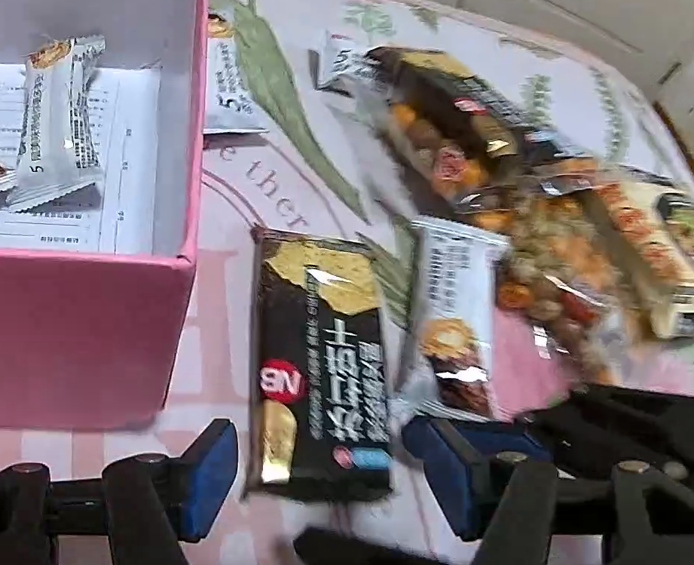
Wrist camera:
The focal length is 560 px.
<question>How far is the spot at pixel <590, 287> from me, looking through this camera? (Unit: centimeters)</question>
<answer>29.3 cm</answer>
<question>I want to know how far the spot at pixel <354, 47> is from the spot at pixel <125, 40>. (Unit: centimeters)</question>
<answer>14.4 cm</answer>
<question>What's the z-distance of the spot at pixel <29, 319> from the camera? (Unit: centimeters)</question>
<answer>11.4 cm</answer>
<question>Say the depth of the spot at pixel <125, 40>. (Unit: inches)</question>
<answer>10.6 in</answer>
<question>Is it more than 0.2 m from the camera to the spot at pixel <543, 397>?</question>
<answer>yes</answer>
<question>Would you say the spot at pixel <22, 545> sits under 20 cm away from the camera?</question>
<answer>yes</answer>
